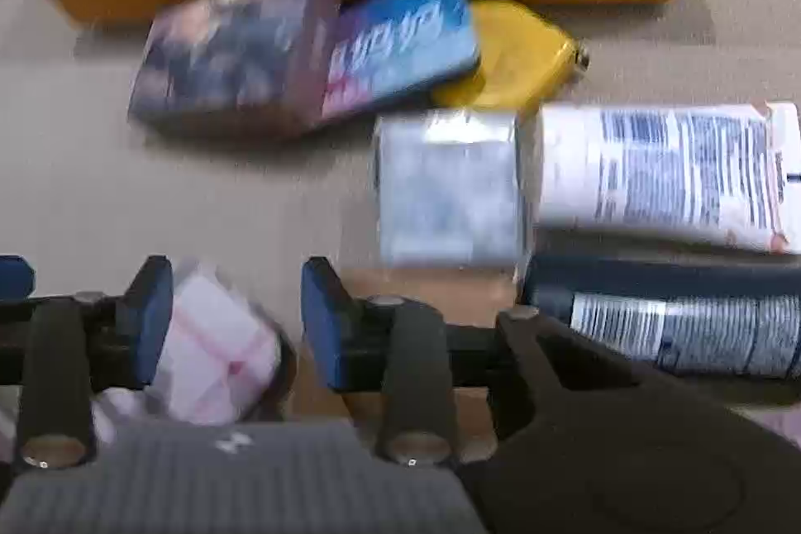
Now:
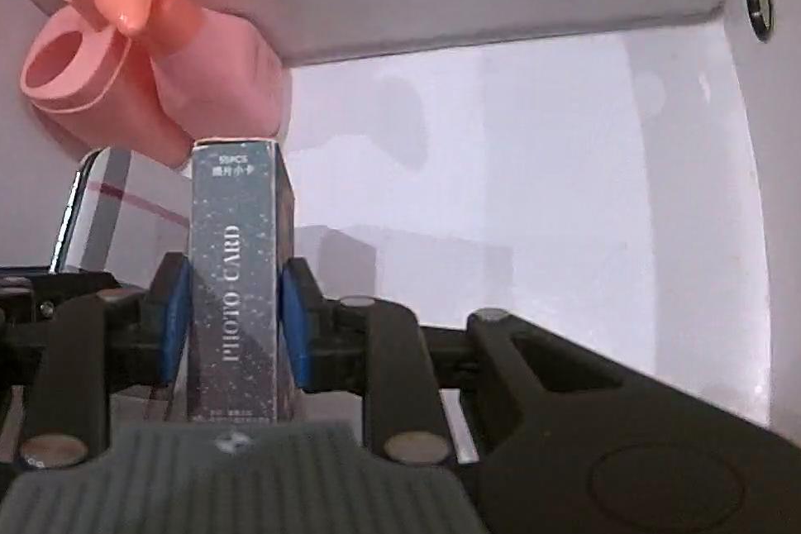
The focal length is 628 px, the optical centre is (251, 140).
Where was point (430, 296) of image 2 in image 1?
out of view
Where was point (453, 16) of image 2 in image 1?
out of view
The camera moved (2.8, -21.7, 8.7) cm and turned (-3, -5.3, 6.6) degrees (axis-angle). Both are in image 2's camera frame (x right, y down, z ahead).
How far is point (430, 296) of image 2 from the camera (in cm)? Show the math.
In image 1: out of view, so can't triangulate
Depth by eye ≈ 20.1 cm
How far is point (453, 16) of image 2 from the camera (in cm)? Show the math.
In image 1: out of view, so can't triangulate
Depth by eye ≈ 21.5 cm
